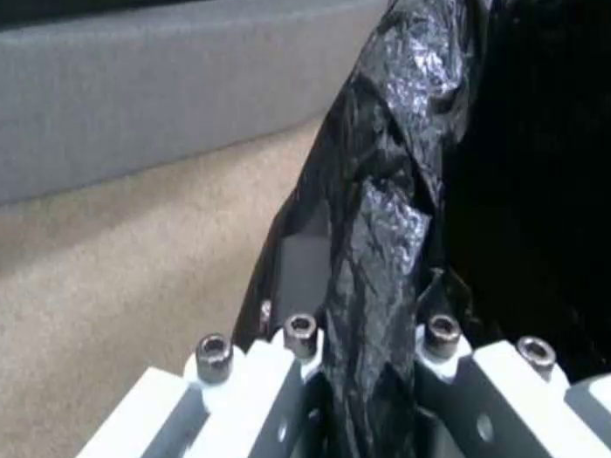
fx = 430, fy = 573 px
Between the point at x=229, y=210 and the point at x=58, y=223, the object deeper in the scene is the point at x=229, y=210.
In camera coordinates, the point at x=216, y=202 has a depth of 0.585 metres.
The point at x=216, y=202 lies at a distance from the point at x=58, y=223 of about 0.190 metres.
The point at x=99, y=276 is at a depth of 0.468 metres.
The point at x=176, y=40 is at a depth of 0.453 metres.
